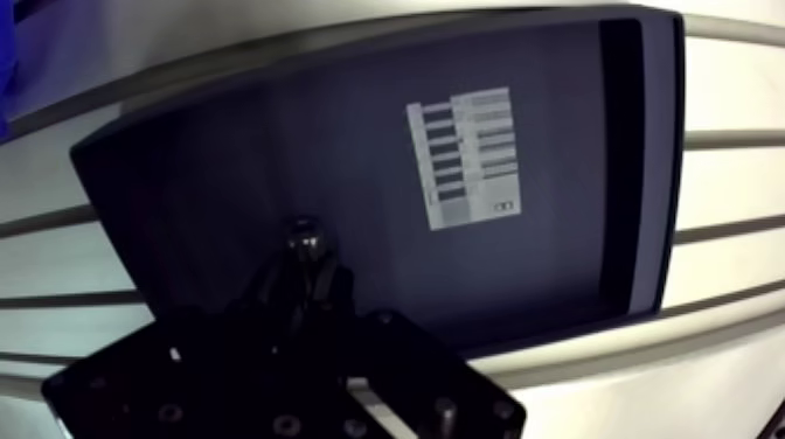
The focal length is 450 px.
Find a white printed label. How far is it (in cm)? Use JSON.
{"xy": [462, 129], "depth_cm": 15.1}
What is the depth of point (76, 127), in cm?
15.4
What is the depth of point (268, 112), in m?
0.148
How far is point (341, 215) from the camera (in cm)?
16.8
